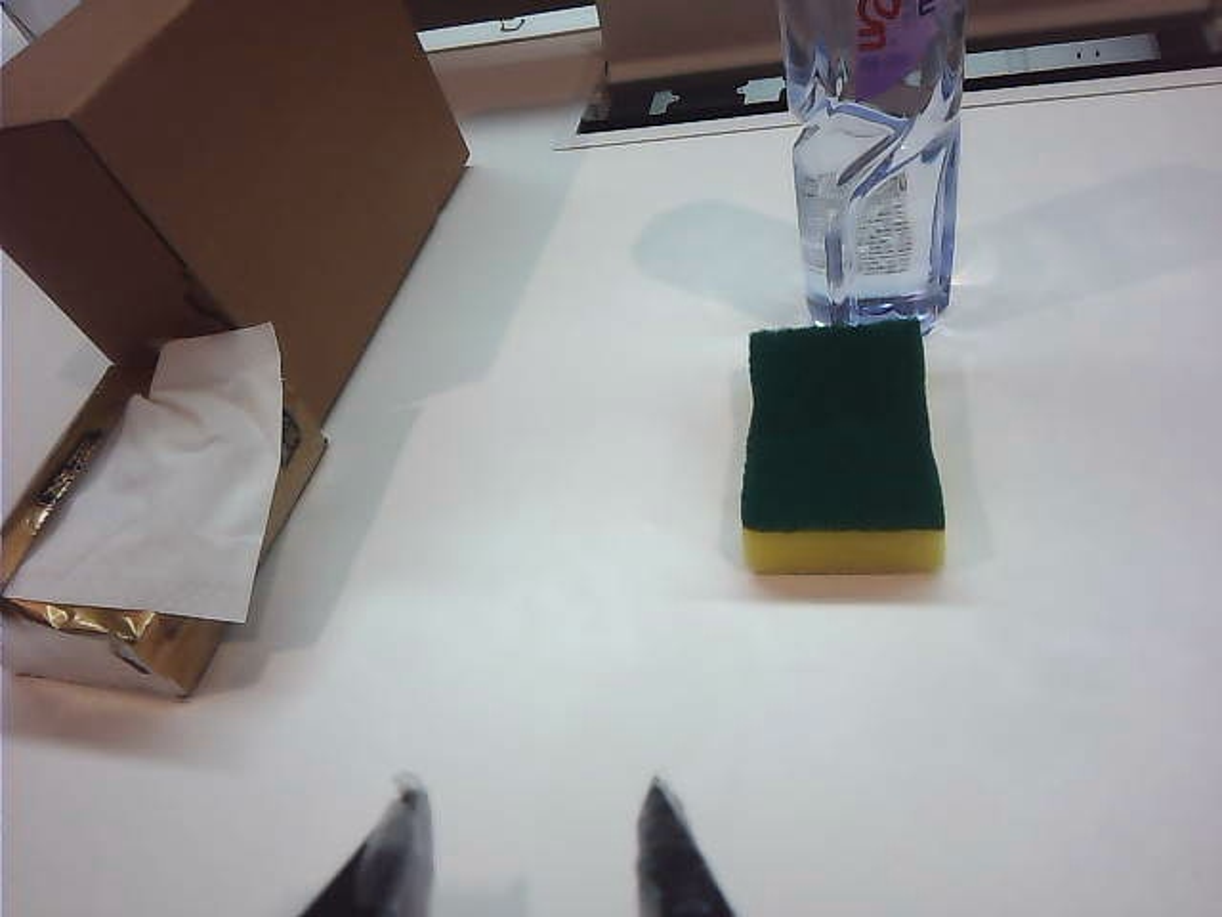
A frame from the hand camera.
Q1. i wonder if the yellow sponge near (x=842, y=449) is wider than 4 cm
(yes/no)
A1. Yes

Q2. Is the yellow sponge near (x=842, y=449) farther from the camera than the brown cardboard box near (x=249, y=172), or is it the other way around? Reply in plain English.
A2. Farther: the brown cardboard box

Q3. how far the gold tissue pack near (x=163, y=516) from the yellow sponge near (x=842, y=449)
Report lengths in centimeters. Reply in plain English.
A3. Around 26.4 cm.

